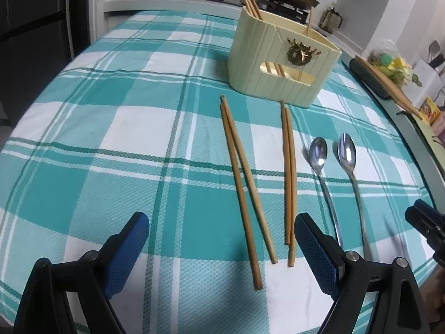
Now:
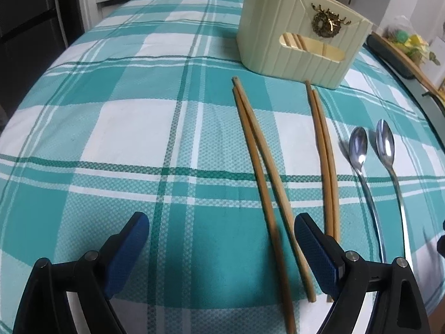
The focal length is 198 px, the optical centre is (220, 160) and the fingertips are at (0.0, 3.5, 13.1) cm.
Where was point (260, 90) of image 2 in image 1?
[242, 106]
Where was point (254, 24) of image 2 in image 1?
[241, 52]
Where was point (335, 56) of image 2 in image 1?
[307, 81]
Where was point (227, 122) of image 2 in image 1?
[214, 129]
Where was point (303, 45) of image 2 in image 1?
[281, 71]
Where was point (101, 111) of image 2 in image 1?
[116, 113]
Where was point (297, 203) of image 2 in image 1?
[263, 189]
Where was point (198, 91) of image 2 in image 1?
[193, 104]
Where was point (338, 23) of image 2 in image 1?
[309, 54]
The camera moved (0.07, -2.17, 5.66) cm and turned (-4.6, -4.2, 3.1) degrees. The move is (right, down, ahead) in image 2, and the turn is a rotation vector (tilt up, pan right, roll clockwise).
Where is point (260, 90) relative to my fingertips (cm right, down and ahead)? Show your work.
Match in image 1: (242, 106)
Lens distortion: small
With the camera's turn undone = (242, 106) rotated by (4.6, 4.2, -3.1) degrees = (254, 86)
Disparity in x = 254 − 260 = -6 px, too small to triangulate
Estimated depth ≈ 21.5 cm
Right of the camera ≈ 4.6 cm
Down from the camera ≈ -8.2 cm
Offset = (right, down, depth) − fingertips = (4.6, -8.2, 21.5) − (0.0, 3.5, 13.1) = (4.6, -11.7, 8.4) cm
Between the fingers? no
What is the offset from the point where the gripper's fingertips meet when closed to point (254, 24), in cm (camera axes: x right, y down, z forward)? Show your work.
Match in image 1: (241, 52)
Lens distortion: too large to triangulate
Estimated depth ≈ 18.8 cm
Right of the camera ≈ 4.0 cm
Down from the camera ≈ -15.9 cm
Offset = (right, down, depth) − fingertips = (4.0, -15.9, 18.8) − (0.0, 3.5, 13.1) = (4.0, -19.4, 5.7) cm
Between the fingers? no
